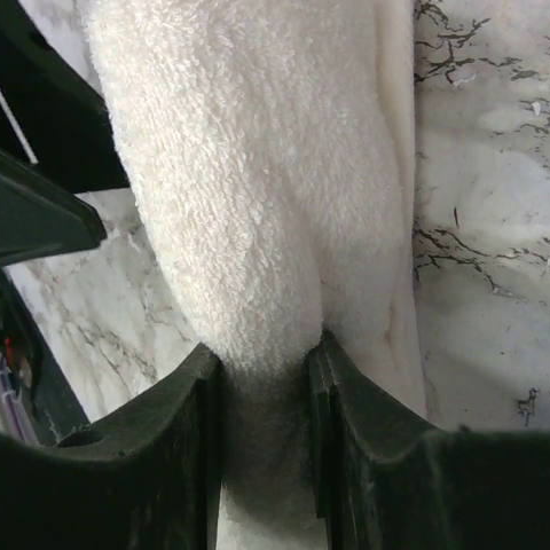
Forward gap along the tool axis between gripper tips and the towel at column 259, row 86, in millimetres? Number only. 23
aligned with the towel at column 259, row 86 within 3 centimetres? No.
